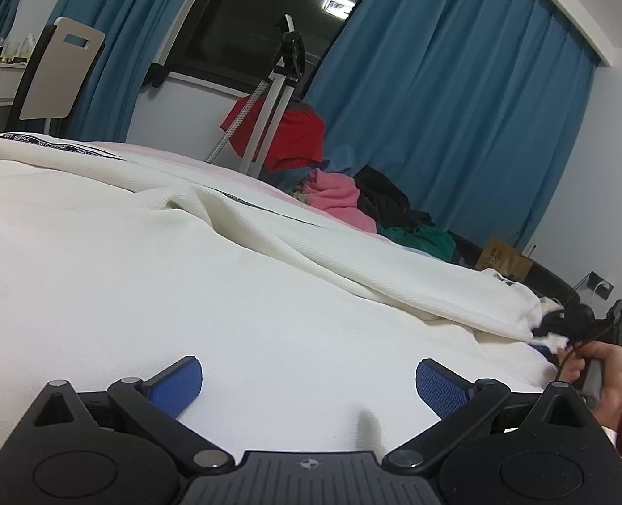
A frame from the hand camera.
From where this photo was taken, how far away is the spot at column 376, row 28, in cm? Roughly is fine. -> That's 137 centimetres.
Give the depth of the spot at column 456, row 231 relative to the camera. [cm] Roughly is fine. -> Close to 180 centimetres.
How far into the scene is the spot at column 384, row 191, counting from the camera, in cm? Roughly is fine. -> I'd estimate 152 centimetres.
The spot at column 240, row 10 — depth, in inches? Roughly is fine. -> It's roughly 56 inches from the lens.
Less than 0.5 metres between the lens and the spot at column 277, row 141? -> No.
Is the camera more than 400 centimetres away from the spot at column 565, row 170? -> No.
